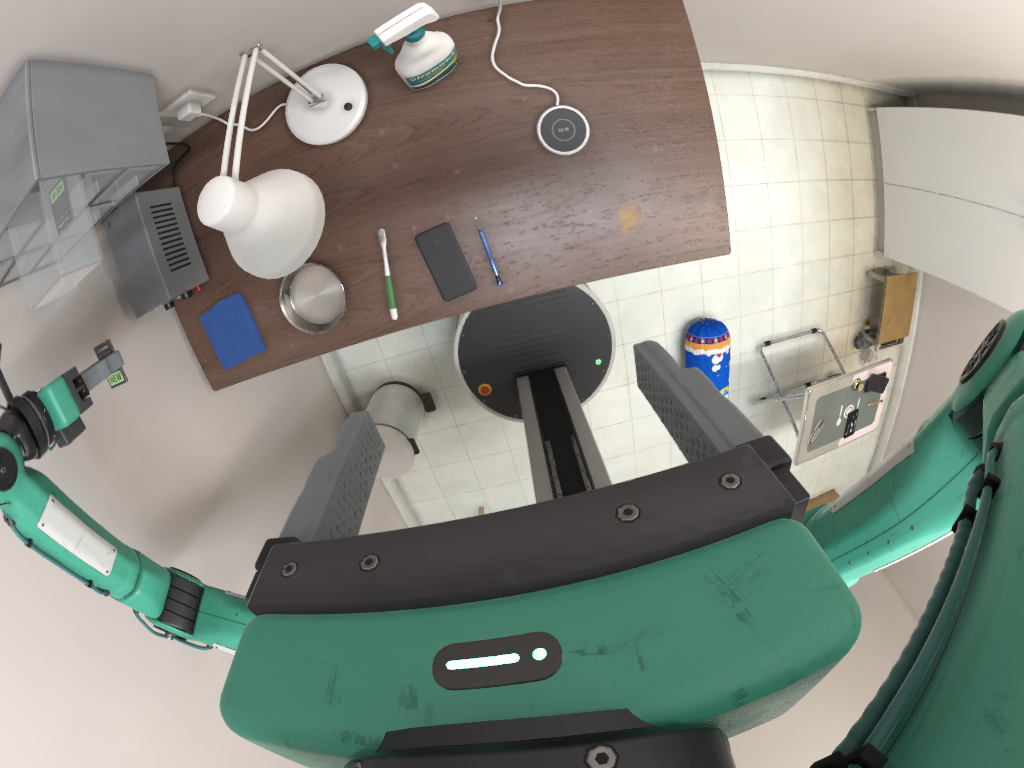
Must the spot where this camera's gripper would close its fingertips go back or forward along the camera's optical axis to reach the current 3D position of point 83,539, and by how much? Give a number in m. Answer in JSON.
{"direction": "forward", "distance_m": 0.078}

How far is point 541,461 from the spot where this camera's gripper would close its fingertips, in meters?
0.857

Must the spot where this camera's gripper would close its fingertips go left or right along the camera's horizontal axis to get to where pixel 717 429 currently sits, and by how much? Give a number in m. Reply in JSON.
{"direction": "right", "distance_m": 0.059}

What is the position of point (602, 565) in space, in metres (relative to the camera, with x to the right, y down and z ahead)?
(0.015, 0.029, 0.061)

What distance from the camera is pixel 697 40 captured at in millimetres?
827

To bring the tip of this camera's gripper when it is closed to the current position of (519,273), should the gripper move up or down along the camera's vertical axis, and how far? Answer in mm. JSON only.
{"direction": "up", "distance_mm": 225}

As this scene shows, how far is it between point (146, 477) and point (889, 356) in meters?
3.463

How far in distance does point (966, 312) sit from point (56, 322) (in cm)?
345.3

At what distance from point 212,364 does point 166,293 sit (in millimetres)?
283

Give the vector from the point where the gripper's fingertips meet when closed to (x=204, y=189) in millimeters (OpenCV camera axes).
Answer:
(-297, -196, 123)

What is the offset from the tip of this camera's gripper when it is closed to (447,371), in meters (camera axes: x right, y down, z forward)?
(-0.269, -0.059, 1.548)

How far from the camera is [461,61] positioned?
1.922 ft

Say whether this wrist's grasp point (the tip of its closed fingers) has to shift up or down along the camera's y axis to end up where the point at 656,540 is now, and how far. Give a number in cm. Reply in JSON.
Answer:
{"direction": "down", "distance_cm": 2.0}

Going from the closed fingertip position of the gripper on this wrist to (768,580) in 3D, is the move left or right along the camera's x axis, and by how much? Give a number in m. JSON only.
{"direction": "right", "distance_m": 0.042}

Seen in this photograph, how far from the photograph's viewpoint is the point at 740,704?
3.6 centimetres

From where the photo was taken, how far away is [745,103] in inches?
48.05

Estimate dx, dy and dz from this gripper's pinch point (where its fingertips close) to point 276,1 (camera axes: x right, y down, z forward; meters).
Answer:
(-0.310, -0.515, 0.139)

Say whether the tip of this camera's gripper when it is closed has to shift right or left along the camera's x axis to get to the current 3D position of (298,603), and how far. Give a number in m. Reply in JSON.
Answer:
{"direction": "left", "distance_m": 0.038}

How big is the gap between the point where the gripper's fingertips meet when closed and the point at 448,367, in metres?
1.564

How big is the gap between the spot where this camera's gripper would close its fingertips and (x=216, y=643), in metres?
0.573
